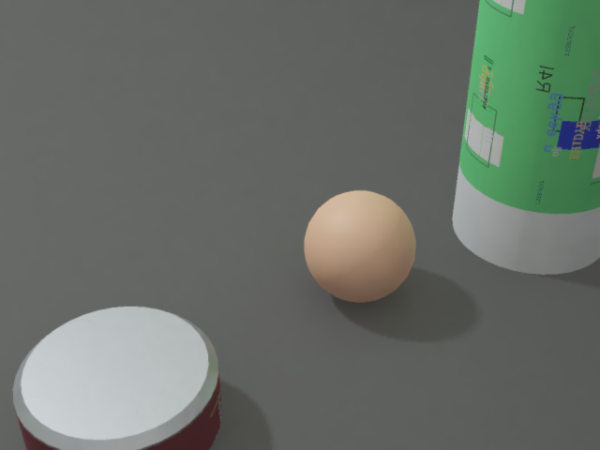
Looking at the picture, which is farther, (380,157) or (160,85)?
(160,85)

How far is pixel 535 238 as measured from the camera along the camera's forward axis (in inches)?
17.71

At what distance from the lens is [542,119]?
41.1cm

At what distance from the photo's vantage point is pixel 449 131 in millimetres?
589

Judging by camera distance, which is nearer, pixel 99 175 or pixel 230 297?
pixel 230 297

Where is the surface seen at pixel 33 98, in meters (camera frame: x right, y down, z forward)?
(-0.196, -0.093, 0.629)

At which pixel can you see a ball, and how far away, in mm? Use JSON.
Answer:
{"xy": [359, 246], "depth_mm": 408}

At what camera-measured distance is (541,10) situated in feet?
1.26

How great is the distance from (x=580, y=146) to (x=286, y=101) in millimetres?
261

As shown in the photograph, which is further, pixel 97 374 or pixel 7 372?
pixel 7 372

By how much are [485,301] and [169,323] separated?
16.8cm

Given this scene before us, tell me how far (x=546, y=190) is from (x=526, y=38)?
0.264ft

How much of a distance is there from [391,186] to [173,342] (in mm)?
212

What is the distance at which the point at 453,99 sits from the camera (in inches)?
24.72

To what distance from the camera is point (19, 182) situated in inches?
21.16

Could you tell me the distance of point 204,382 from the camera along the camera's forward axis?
35.1 centimetres

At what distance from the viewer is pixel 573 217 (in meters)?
0.44

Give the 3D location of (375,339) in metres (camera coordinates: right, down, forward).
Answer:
(0.037, 0.057, 0.421)
